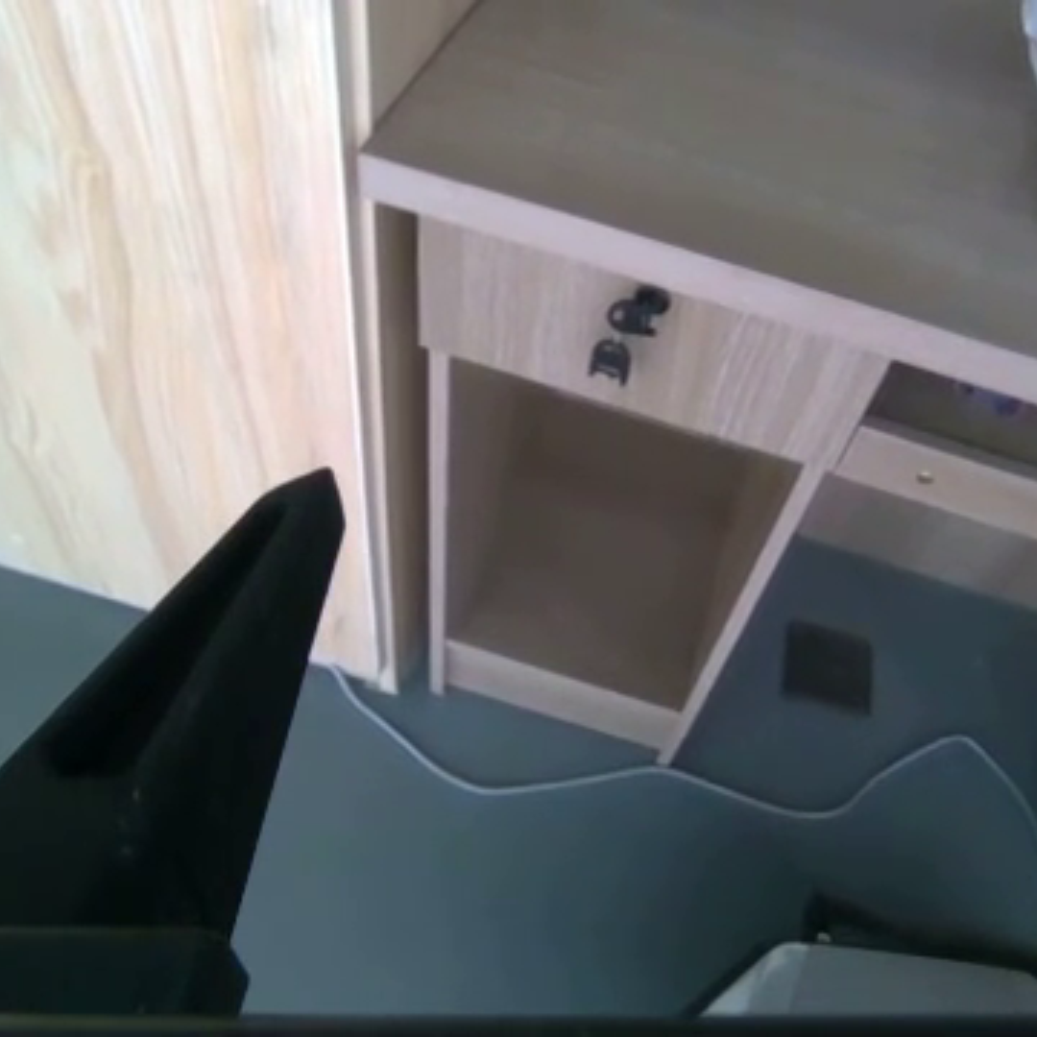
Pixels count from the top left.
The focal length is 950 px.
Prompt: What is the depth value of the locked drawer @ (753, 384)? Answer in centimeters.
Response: 59.2 centimeters.

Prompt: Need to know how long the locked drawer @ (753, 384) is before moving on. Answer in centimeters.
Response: 28.5 centimeters.

